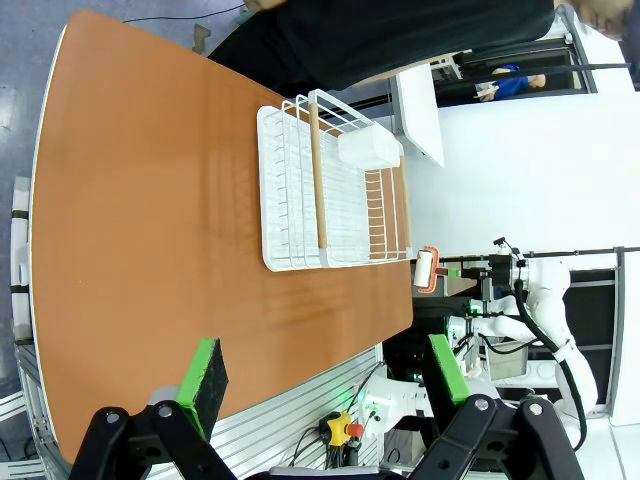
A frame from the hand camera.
foreground pick, the bench at column 151, row 250 vs pixel column 52, row 169 - Pixel column 52, row 169
pixel column 200, row 133 or pixel column 289, row 195 nearer camera - Pixel column 200, row 133
spatial distance the bench at column 151, row 250 to pixel column 534, row 173 - 232.6 cm
est. distance pixel column 468, row 164 to pixel column 200, row 133 - 211.8 cm
camera range to pixel column 373, row 257 - 100.5 cm
camera depth of pixel column 534, row 173 - 204.1 cm
measured depth of pixel column 148, row 120 - 43.4 cm
pixel column 468, row 164 range from camera - 224.0 cm
